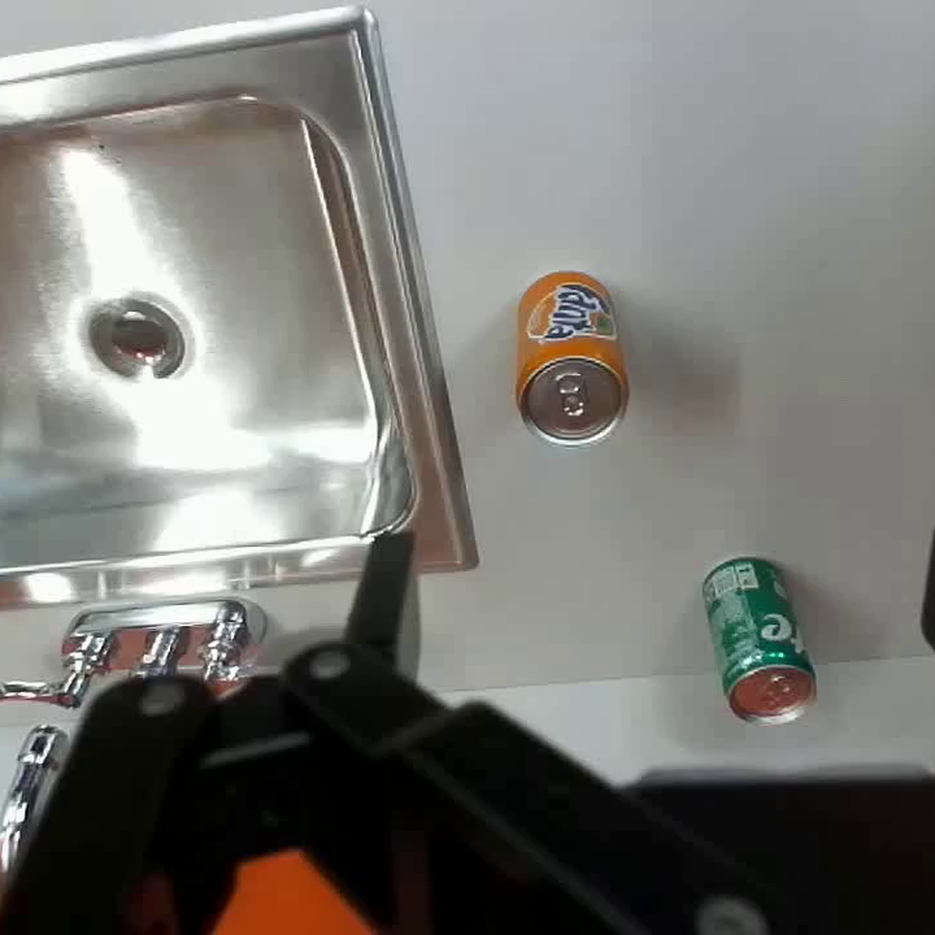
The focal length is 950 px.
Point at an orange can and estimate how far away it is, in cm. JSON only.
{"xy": [572, 359], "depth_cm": 47.7}
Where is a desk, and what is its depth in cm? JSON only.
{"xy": [888, 325], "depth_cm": 55.8}
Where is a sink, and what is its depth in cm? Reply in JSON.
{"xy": [239, 287], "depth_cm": 66.7}
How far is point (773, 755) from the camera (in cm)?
69.7
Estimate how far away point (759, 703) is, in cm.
62.1
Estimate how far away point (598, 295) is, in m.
0.538
